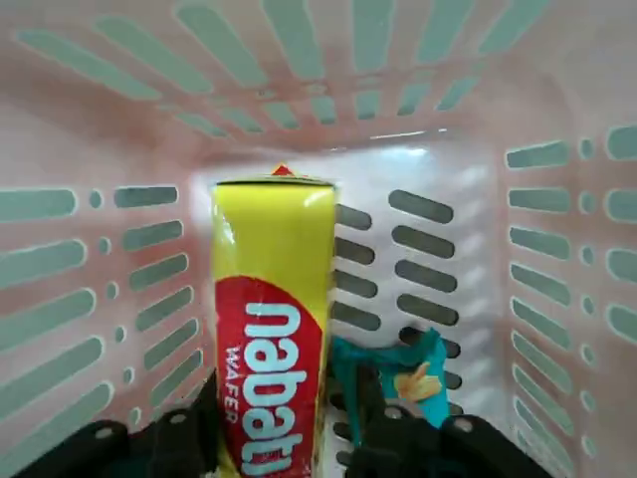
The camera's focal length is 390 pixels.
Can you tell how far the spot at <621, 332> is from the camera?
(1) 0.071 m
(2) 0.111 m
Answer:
(2) 0.111 m
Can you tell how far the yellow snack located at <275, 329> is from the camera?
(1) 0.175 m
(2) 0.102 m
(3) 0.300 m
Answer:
(2) 0.102 m
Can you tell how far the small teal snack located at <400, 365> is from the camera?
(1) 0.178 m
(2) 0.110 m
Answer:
(1) 0.178 m
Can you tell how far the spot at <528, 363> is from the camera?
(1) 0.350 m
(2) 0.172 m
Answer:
(2) 0.172 m
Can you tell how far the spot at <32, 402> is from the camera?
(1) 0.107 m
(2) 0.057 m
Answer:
(1) 0.107 m
